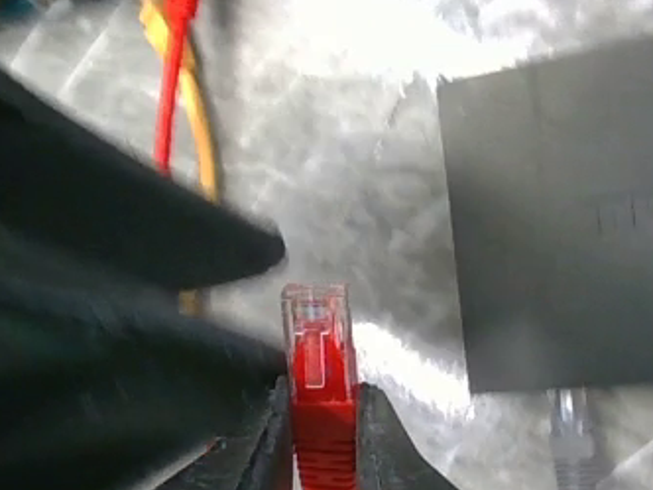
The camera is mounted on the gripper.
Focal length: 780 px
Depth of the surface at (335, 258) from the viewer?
Around 29 cm.
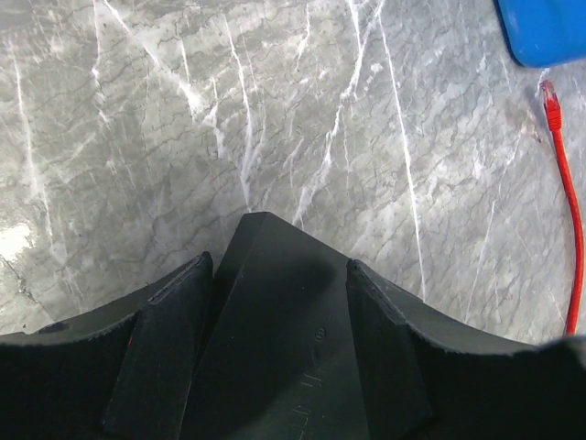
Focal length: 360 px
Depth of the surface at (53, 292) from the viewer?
Around 13 cm.
